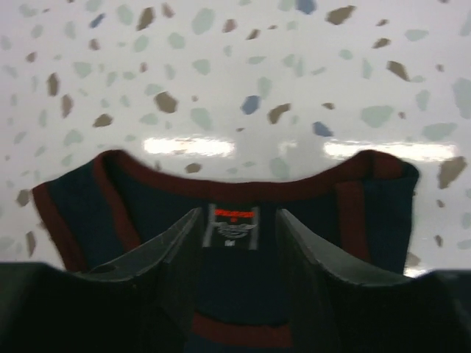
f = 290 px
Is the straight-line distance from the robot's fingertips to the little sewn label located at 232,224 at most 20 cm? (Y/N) Y
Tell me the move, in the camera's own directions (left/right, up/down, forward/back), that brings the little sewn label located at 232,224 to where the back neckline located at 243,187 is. right 0.8 cm, up 2.9 cm, back 0.3 cm
